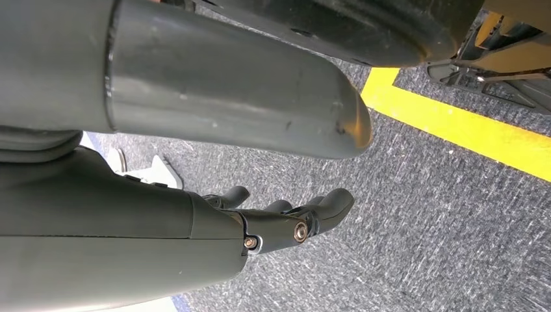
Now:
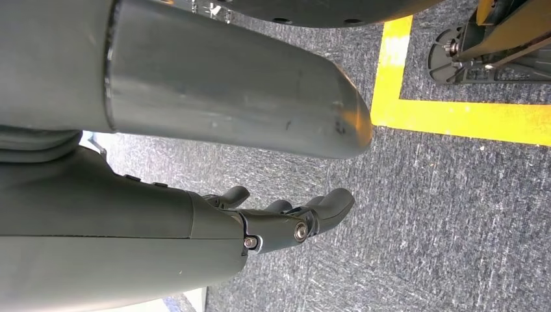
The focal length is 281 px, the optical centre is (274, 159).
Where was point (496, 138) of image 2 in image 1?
[465, 146]
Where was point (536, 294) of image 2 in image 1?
[451, 281]
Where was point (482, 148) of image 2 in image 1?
[451, 152]
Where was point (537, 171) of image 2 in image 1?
[488, 184]
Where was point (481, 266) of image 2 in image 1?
[417, 251]
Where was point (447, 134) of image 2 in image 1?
[425, 131]
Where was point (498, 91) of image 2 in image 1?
[482, 103]
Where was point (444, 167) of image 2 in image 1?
[413, 160]
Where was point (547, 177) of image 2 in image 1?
[494, 190]
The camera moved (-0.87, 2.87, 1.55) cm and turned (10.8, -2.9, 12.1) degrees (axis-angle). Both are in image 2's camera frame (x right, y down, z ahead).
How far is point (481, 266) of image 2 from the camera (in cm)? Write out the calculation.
Same point in image 1: (417, 251)
Lens distortion: small
Without the rotation = (417, 251) rotated by (-10.8, 2.9, -12.1) degrees = (471, 279)
Shift in y = 279 − 266 = 13 px
Pixels from centre = 279 − 159 = 120 px
Depth = (focal length × move down − pixels from centre × move ahead) / shift = (281 × 2.87 − 120 × 1.55) / 13 = (806.47 − 186) / 13 = 620.47 / 13 = 47.7 cm
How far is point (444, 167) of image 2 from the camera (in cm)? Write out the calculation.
Same point in image 1: (413, 160)
Lens distortion: small
Without the rotation = (413, 160) rotated by (-10.8, 2.9, -12.1) degrees = (435, 182)
Shift in y = 182 − 167 = 15 px
Pixels from centre = 182 − 159 = 23 px
Depth = (focal length × move down − pixels from centre × move ahead) / shift = (281 × 2.87 − 23 × 1.55) / 15 = (806.47 − 35.65) / 15 = 770.82 / 15 = 51.4 cm
